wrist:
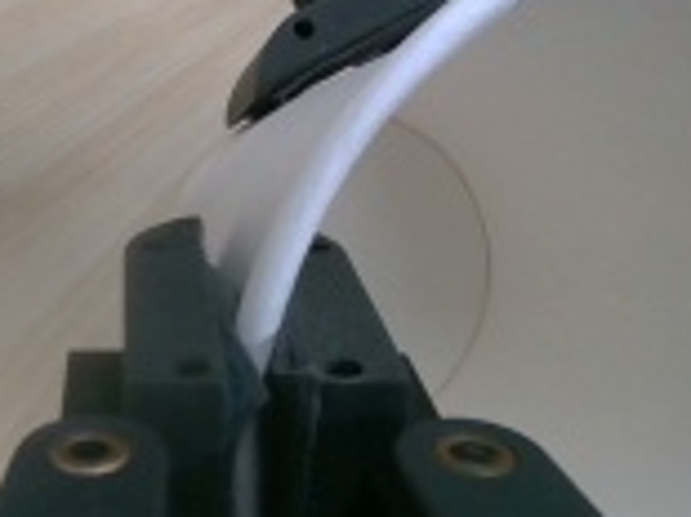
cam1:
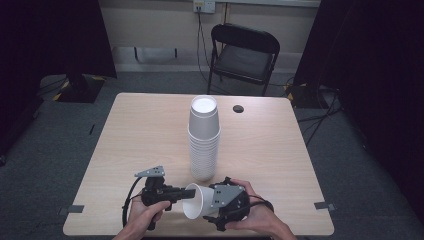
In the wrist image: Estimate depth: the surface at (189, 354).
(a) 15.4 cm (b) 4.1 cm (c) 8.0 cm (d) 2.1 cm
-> (c)
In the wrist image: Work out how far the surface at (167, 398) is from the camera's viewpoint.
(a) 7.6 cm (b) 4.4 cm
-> (a)
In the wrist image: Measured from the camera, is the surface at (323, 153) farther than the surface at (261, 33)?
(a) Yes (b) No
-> (b)
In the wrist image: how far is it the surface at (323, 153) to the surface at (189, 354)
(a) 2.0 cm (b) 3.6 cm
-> (a)
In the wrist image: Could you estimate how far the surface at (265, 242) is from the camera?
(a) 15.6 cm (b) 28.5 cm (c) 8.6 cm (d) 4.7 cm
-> (c)
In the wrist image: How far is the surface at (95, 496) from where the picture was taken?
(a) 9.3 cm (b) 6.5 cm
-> (b)
